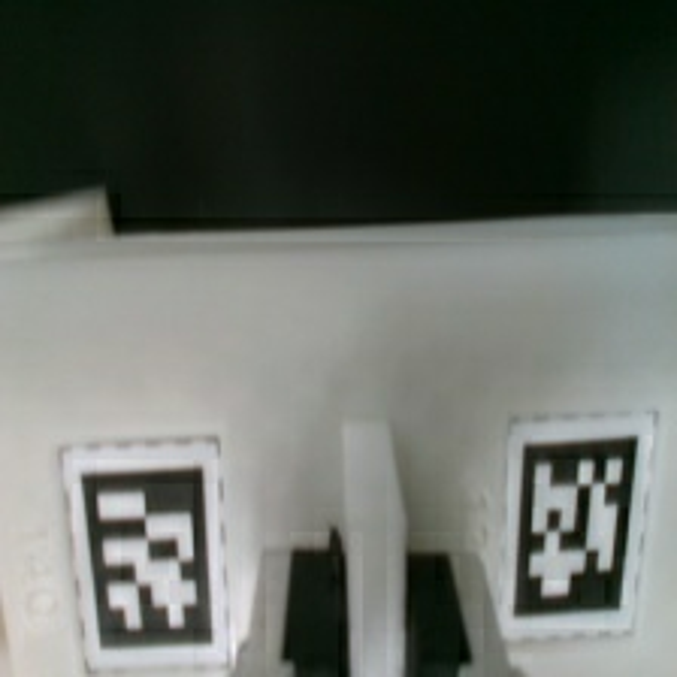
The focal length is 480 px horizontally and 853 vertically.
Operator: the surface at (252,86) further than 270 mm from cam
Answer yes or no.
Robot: no
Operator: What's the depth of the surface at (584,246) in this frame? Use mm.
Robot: 107
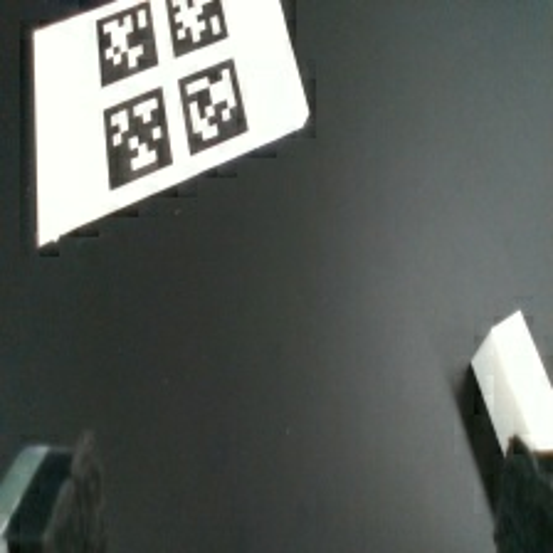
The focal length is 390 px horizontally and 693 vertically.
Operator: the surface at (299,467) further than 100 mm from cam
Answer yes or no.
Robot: yes
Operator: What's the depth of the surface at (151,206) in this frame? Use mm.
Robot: 292
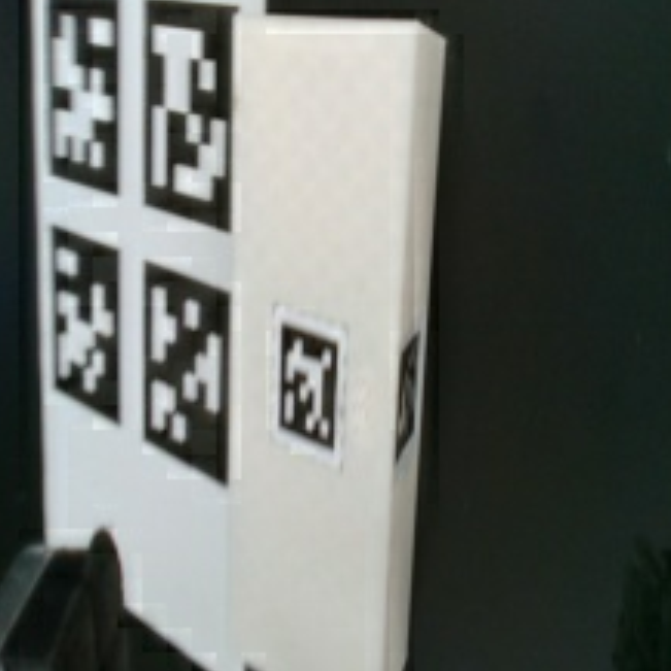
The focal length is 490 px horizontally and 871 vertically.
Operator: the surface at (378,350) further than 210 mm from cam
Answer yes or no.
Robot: no
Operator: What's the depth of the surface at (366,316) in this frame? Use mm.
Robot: 138
